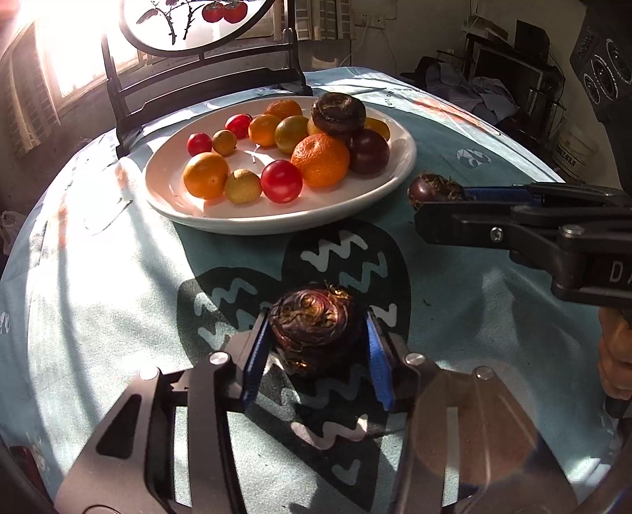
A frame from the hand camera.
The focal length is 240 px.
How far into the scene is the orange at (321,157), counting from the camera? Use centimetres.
Approx. 16.4 centimetres.
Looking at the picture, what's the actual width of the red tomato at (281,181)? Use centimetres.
Approx. 2.8 centimetres.
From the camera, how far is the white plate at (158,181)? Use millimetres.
Approx. 177 millimetres.
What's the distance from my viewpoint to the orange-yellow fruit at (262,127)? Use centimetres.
Approx. 21.8 centimetres.
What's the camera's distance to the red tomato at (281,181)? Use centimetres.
Approx. 15.8 centimetres.
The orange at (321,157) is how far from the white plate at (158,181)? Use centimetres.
Approx. 14.4 centimetres.
